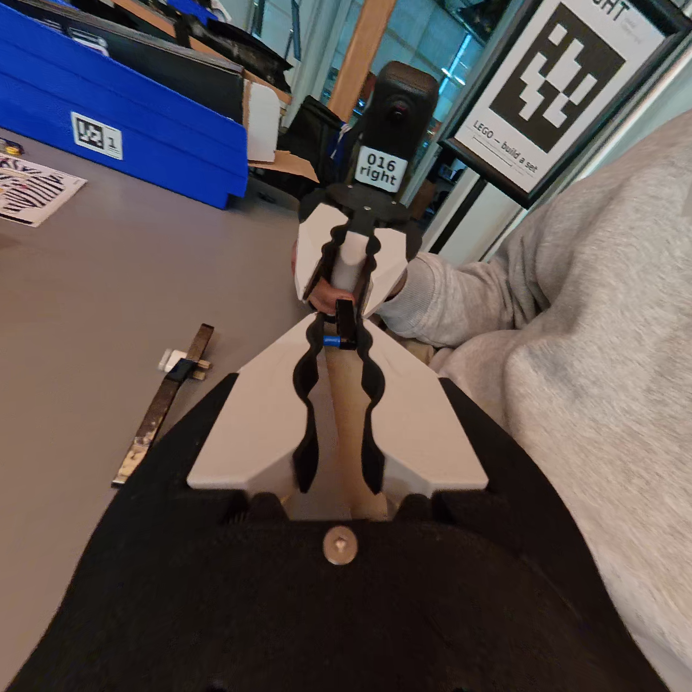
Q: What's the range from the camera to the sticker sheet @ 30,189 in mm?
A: Maybe 248 millimeters.
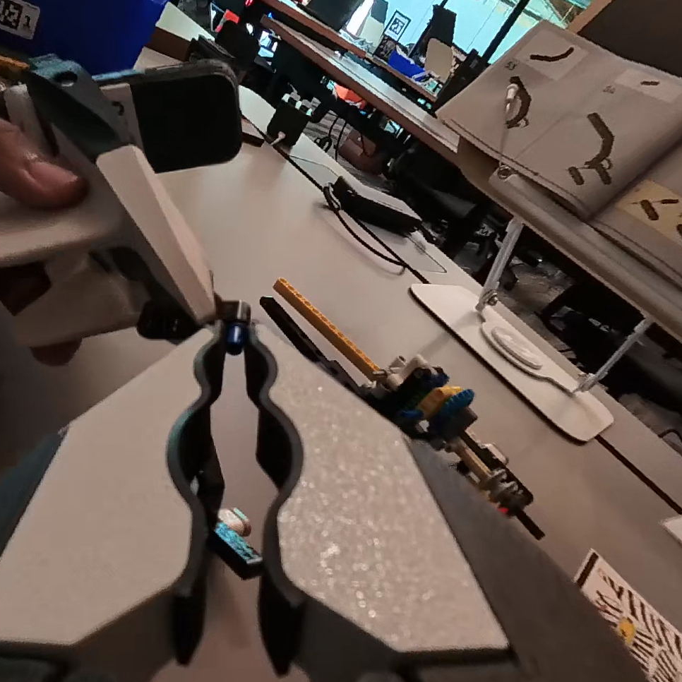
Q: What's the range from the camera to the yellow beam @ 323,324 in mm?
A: Maybe 380 millimeters.
